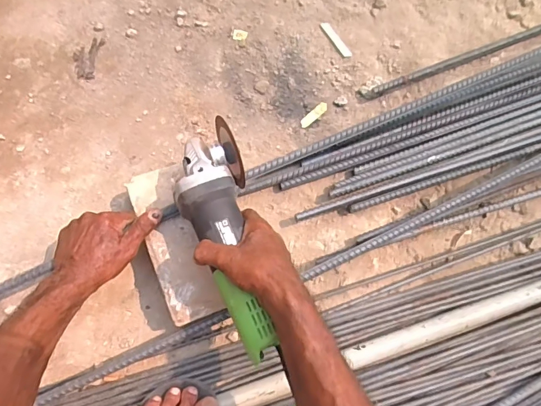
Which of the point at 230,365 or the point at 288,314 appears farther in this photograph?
the point at 230,365

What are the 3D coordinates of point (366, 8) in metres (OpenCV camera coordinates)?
(0.166, -0.336, 0.719)

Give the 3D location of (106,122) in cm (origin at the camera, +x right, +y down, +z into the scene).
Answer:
(-26.3, -12.9, 66.7)

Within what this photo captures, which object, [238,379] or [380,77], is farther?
[380,77]

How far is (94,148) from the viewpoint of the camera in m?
0.66

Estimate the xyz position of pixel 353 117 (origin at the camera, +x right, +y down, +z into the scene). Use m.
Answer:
(0.139, -0.143, 0.695)

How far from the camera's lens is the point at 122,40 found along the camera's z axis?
702mm

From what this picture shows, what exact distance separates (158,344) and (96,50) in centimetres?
48.9

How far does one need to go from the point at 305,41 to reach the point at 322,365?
21.47 inches

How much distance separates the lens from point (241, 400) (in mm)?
560

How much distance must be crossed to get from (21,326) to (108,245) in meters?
0.13

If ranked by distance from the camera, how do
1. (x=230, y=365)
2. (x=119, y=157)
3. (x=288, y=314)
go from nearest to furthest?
(x=288, y=314) → (x=230, y=365) → (x=119, y=157)

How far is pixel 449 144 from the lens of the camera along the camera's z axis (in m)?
0.68

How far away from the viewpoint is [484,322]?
24.29 inches

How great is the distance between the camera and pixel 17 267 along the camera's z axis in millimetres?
599

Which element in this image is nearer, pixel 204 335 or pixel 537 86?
pixel 204 335

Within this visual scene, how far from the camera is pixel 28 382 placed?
368 mm

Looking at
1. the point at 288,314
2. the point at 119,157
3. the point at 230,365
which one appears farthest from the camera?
the point at 119,157

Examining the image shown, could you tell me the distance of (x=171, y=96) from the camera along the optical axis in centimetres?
67.6

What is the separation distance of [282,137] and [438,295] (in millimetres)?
351

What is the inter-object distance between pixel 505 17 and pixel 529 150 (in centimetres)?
23.8

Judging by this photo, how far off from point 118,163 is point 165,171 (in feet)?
0.38

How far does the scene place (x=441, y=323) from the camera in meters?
0.61
